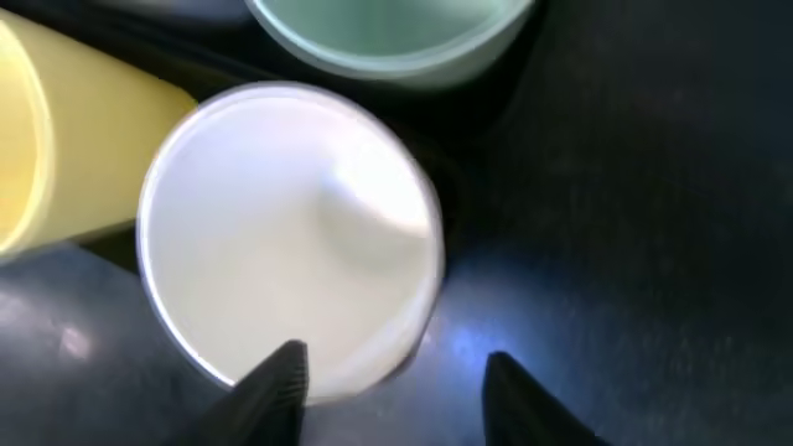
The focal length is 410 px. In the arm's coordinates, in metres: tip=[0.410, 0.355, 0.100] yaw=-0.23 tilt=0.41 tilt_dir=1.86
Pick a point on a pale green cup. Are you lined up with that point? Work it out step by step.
Pale green cup: pixel (384, 31)
Spot straight below the gripper: (434, 288)
Offset right in the picture ≈ -0.023 m
Offset up in the picture ≈ 0.101 m
Picture right, in the arm's axes = (cos(yaw), sin(yaw)) = (cos(-0.23), sin(-0.23)) = (0.974, -0.228)
Picture up, in the arm's axes = (-sin(yaw), cos(yaw)) = (0.228, 0.974)
Move = offset right × picture right + offset up × picture up = -0.023 × (0.974, -0.228) + 0.101 × (0.228, 0.974) = (0.001, 0.104) m
Goal = tip + move = (0.410, 0.355) + (0.001, 0.104) = (0.411, 0.459) m
Length of the move = √(0.001² + 0.104²) = 0.104 m
Lined up (within 0.02 m)? 0.104 ≥ 0.02, so no
